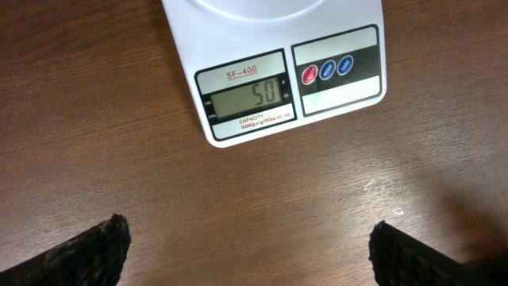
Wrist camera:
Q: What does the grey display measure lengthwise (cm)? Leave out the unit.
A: 5.1
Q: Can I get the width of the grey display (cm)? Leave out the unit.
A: 1.7
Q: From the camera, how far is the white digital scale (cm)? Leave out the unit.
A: 19.0
